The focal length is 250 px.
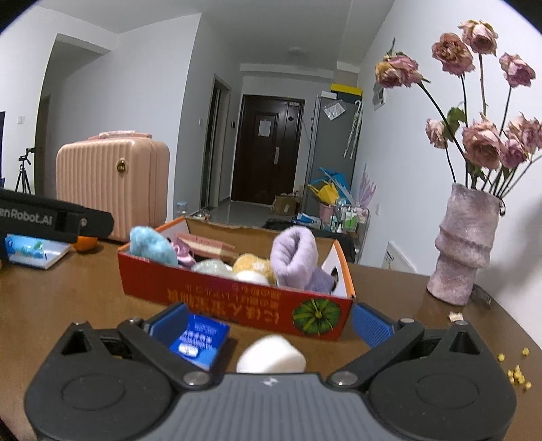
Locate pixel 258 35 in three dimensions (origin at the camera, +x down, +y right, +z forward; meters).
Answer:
(-2.889, -0.186, 2.588)

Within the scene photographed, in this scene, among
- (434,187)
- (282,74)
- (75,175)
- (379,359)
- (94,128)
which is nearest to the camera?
(379,359)

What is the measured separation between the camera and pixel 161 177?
53.7cm

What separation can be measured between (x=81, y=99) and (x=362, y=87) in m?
3.820

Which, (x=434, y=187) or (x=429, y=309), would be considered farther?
(x=434, y=187)

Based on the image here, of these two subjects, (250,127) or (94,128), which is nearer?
(94,128)

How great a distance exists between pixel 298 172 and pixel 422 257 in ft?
12.758

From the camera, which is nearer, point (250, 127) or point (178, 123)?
point (178, 123)

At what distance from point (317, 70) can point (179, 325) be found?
15.696 feet

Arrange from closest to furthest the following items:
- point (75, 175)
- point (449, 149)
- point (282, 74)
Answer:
point (75, 175)
point (449, 149)
point (282, 74)

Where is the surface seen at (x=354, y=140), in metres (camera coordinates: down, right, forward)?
(-1.215, 0.970, 2.663)

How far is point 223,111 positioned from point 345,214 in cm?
294.1

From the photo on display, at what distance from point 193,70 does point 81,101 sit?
1.789m

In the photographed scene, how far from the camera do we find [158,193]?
0.535 meters

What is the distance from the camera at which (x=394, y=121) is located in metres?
1.467

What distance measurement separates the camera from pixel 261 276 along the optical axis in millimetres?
352

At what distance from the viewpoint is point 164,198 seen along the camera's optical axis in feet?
1.881

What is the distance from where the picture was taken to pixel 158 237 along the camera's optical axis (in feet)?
0.999

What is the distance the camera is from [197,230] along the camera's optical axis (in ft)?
1.726

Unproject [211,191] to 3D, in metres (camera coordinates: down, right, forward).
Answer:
(-0.857, -0.966, 3.889)

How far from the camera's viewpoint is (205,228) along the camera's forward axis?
52.1 centimetres

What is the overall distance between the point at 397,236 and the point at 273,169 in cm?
365.8

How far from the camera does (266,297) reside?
29.4 centimetres
